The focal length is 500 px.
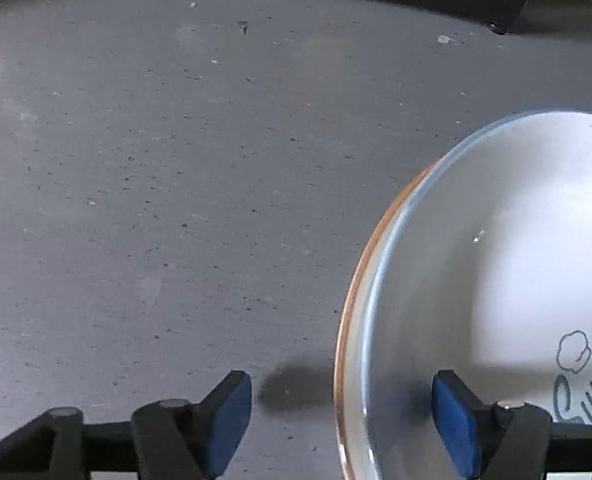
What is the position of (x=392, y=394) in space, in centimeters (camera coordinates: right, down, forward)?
(2.8, 4.6, 14.2)

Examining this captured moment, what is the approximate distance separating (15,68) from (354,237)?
18.0cm

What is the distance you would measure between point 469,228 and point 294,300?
6.8 centimetres

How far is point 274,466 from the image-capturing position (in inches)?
6.32

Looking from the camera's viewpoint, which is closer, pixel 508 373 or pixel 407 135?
pixel 508 373

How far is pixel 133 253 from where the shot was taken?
181 millimetres

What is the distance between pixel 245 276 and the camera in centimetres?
18.3

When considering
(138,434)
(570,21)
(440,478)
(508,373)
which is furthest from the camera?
(570,21)

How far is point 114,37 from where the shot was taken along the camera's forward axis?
0.215 m

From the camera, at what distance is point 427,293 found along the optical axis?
16.0 centimetres

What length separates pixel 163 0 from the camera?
225mm

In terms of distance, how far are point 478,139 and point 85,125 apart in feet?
0.515

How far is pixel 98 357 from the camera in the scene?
16.7 cm

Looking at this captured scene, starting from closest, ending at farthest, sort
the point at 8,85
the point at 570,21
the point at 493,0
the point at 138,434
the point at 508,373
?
the point at 138,434
the point at 508,373
the point at 8,85
the point at 493,0
the point at 570,21

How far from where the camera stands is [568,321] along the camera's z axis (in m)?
0.175

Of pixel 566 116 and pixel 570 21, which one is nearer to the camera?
pixel 566 116

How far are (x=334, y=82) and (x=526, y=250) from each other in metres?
0.111

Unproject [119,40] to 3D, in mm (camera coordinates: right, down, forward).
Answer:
(-85, -95, 214)

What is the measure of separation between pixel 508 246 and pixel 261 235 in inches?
3.68

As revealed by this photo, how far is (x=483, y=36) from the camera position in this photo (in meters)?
0.241

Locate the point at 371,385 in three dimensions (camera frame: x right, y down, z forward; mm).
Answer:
(20, 40, 131)

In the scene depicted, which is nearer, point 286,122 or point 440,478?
point 440,478

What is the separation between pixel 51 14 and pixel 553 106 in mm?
266
